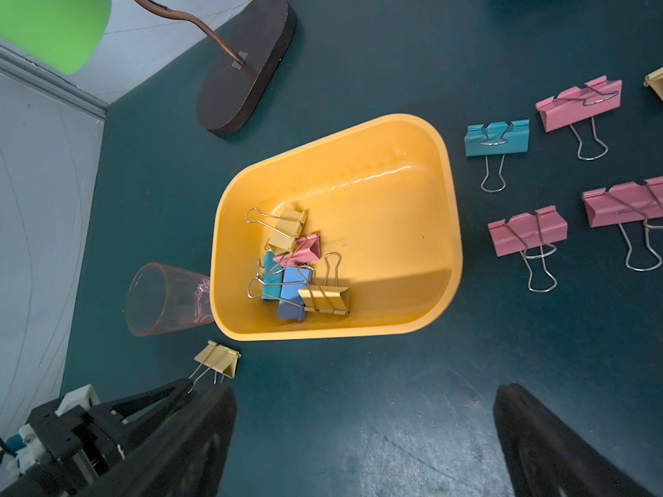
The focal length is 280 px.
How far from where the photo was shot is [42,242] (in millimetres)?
570

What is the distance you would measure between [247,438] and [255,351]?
0.276 feet

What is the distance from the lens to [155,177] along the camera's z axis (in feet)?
1.746

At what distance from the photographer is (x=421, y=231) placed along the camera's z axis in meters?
0.261

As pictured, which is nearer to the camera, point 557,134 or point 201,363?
point 557,134

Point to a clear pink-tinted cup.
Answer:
[168, 299]

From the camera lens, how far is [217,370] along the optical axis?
13.96 inches

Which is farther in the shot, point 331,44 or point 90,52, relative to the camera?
point 331,44

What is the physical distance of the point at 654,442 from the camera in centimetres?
16.0

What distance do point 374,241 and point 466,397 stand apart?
151 millimetres

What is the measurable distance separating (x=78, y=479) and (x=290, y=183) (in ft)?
0.941

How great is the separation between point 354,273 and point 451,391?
131 mm

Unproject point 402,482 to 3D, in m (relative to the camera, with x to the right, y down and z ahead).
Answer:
(0.060, 0.181, 0.231)

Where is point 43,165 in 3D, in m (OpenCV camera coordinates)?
(-0.546, -0.149, 0.589)

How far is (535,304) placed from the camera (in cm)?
20.6

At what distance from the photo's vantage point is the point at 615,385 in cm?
17.4

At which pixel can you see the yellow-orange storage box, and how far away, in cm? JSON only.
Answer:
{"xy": [383, 193], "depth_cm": 29.0}

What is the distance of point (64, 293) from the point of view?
583 millimetres

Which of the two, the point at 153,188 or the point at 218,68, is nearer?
the point at 218,68
